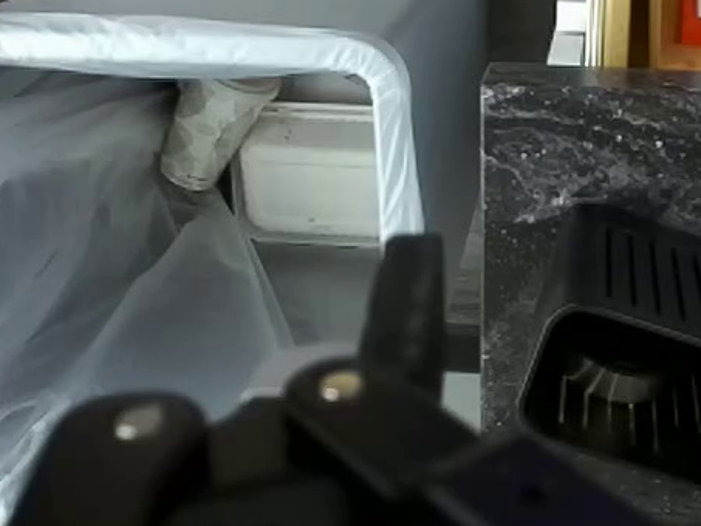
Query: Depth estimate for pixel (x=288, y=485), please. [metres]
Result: Looks like 0.116 metres.
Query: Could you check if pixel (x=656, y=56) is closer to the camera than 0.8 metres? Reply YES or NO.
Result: YES.
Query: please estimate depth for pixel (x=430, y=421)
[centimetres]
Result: 11.3 centimetres.
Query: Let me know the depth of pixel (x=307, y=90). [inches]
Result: Maybe 44.9 inches.
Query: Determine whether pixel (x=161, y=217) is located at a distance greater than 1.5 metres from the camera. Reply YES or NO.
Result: NO.
